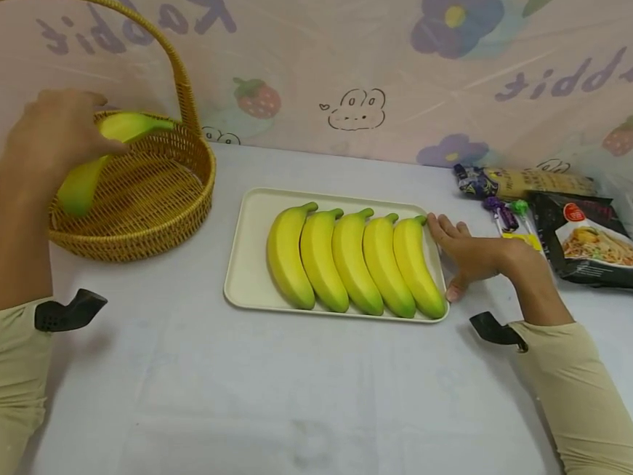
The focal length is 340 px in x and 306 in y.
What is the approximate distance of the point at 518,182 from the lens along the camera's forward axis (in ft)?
1.97

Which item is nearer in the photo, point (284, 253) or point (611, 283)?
point (284, 253)

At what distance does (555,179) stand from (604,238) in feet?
0.48

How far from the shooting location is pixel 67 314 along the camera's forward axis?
0.29 m

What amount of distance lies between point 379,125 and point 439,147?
0.12 m

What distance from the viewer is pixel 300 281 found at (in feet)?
1.41

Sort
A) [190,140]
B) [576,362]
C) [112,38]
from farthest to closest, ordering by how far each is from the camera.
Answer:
1. [190,140]
2. [112,38]
3. [576,362]

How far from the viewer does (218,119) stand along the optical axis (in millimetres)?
548

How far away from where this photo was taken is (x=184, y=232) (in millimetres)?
449

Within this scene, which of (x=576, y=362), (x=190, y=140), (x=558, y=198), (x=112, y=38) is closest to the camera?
(x=576, y=362)

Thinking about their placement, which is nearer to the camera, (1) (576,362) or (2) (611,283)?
(1) (576,362)

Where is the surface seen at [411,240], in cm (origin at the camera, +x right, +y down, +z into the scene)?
(13.5, 0.5, 48.4)

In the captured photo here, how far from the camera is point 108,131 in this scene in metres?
0.39

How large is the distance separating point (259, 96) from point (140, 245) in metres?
0.29

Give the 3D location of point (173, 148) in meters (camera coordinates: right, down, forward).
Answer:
(-0.234, -0.161, 0.543)

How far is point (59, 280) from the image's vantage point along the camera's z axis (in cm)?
42.3

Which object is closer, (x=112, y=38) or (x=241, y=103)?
(x=112, y=38)

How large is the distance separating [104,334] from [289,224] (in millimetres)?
267

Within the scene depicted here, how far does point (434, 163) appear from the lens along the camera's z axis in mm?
628

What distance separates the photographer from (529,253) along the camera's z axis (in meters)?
0.39

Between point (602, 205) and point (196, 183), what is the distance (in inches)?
26.65

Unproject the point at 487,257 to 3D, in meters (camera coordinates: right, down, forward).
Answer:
(0.198, 0.026, 0.403)

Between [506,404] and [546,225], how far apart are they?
32.4cm
